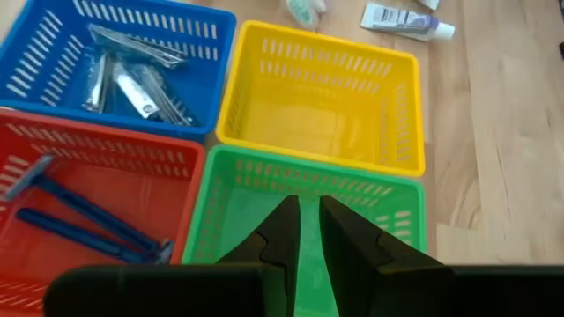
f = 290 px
Tell me which of point (456, 233) and the red tray located at (53, 144) sits nearer to the lens.
red tray located at (53, 144)

Measured from the camera, is point (424, 101) farther than point (184, 199)?
yes

Tell me how far into the scene the green tray located at (308, 190) sits, measured from the camera. I need it in inches. Just the number.
8.8

what's the real distance the red tray located at (53, 144) to the blue tray located at (53, 40)
I need it in inches. Just the number.
3.5

Compute the depth of point (115, 113) in camera coordinates. I need it in inches. Just the number.
9.3

The blue tray located at (53, 40) — depth in inches? Just the number.
8.8

